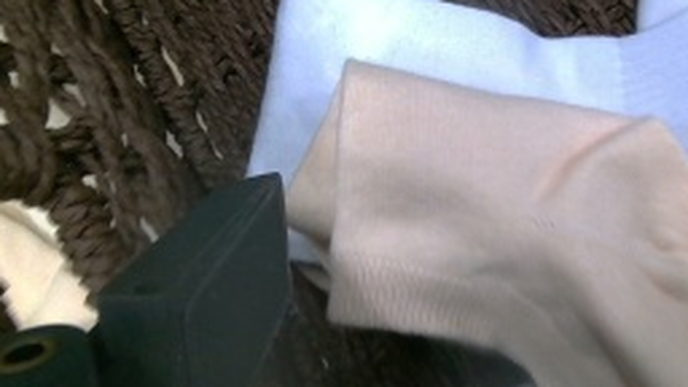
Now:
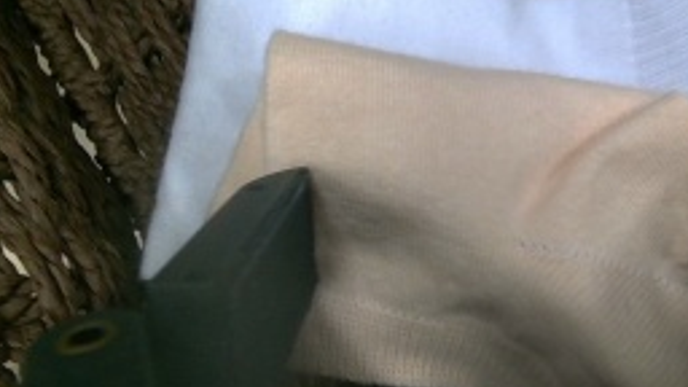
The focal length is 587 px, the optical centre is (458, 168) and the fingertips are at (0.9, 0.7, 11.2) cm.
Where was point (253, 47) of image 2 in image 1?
[322, 72]
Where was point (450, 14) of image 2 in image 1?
[479, 52]
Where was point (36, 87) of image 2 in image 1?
[144, 100]
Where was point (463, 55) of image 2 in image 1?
[490, 83]
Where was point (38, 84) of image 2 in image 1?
[144, 97]
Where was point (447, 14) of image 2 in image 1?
[477, 52]
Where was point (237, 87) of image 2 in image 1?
[309, 104]
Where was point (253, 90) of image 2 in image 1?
[323, 105]
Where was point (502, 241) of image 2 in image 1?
[520, 218]
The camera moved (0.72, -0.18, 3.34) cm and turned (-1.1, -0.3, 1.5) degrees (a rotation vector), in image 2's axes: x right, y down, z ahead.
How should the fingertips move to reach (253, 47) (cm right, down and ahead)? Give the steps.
Same point in image 1: (322, 72)
Lens distortion: small
With the camera's turn undone = (322, 72) rotated by (1.1, 0.3, -1.5) degrees = (322, 64)
Disparity in x = 322 - 253 = 69 px
Pixels from centre = 322 - 458 = -136 px
Depth = (focal length * move right - pixels from centre * move ahead) / disparity = (587 * 0.72 - (-136) * 3.34) / 69 = (422.64 - (-454.24)) / 69 = 876.88 / 69 = 12.7 cm
Right of the camera = (x - centre x) * depth / focal length = (253 - 458) * 12.7 / 587 = -4.4 cm
Down from the camera = (y - centre y) * depth / focal length = (47 - 168) * 12.7 / 587 = -2.6 cm
From the fingertips = (right, down, depth) - fingertips = (-4.4, -2.6, 12.7) - (0.9, 0.7, 11.2) = (-5.3, -3.3, 1.5) cm
Would the fingertips close on that exact spot? no
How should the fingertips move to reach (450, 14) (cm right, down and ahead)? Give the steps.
Same point in image 1: (479, 52)
Lens distortion: small
With the camera's turn undone = (479, 52) rotated by (1.1, 0.3, -1.5) degrees = (479, 40)
Disparity in x = 479 - 450 = 29 px
Pixels from centre = 479 - 458 = 21 px
Depth = (focal length * move right - pixels from centre * move ahead) / disparity = (587 * 0.72 - 21 * 3.34) / 29 = (422.64 - 70.14) / 29 = 352.5 / 29 = 12.2 cm
Right of the camera = (x - centre x) * depth / focal length = (450 - 458) * 12.2 / 587 = -0.2 cm
Down from the camera = (y - centre y) * depth / focal length = (14 - 168) * 12.2 / 587 = -3.2 cm
From the fingertips = (right, down, depth) - fingertips = (-0.2, -3.2, 12.2) - (0.9, 0.7, 11.2) = (-1.1, -3.9, 1.0) cm
Would the fingertips close on that exact spot? no
